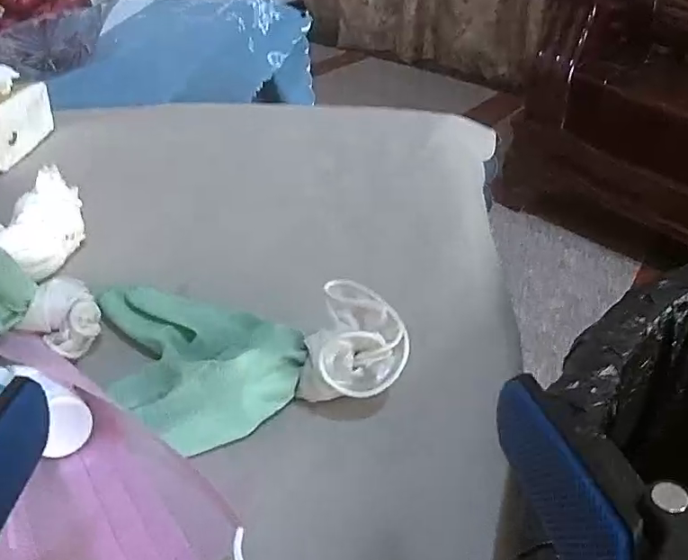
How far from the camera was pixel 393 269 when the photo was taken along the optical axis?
0.988 feet

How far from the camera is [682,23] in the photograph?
1203 mm

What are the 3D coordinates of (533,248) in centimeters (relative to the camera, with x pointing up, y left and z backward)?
(6.0, -41.0, -113.8)

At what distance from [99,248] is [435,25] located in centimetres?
199.5

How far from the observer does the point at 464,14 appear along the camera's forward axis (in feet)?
6.08

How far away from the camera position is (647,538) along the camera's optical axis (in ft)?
0.21

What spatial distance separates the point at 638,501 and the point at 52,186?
1.062ft

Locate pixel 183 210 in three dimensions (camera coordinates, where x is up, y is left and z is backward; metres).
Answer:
(0.045, 0.104, -0.344)

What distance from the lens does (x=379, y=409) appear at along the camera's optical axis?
22.9cm

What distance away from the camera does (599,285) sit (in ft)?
3.42

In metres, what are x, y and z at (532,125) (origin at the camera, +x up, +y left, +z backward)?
(0.328, -0.422, -1.131)

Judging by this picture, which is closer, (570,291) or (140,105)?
(140,105)

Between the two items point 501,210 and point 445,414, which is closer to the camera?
point 445,414

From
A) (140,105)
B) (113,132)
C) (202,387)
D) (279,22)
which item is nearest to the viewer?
(202,387)

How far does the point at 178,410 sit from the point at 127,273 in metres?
0.12

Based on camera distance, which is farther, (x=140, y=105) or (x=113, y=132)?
(x=140, y=105)

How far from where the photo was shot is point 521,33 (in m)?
1.76

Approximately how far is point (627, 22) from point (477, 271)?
1438mm

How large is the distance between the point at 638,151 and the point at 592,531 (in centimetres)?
110.4

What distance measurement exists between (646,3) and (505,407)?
63.30 inches

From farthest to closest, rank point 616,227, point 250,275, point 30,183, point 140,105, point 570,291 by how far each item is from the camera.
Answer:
point 616,227, point 570,291, point 140,105, point 30,183, point 250,275

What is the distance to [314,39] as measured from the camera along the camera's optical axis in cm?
238.5

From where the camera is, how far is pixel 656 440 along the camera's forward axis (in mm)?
267
